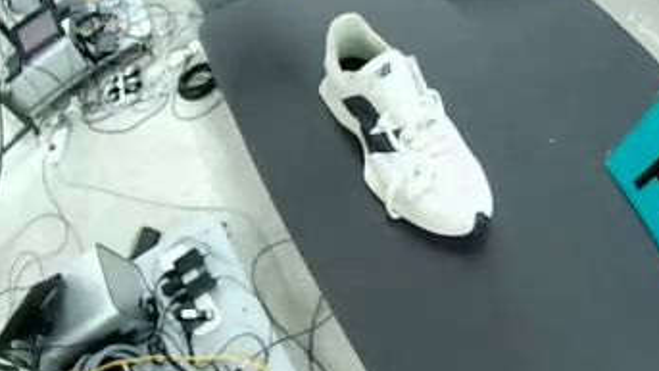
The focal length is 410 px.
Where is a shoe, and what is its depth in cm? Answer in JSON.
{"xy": [404, 137], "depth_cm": 41.2}
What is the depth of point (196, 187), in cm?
134.4
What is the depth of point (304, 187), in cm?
48.0
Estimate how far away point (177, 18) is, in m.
1.64
